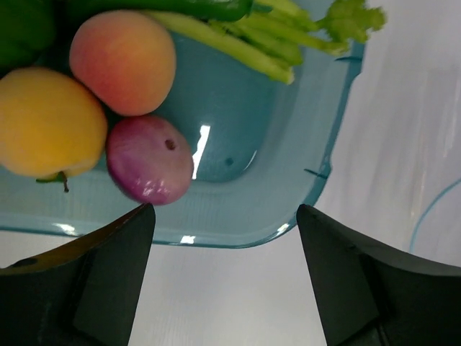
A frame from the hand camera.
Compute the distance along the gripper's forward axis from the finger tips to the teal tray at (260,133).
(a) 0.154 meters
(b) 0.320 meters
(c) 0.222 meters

(a) 0.154 meters

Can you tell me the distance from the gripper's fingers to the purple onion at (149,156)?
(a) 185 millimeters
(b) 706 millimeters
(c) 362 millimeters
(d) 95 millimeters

(d) 95 millimeters

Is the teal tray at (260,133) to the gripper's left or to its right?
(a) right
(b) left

(a) right

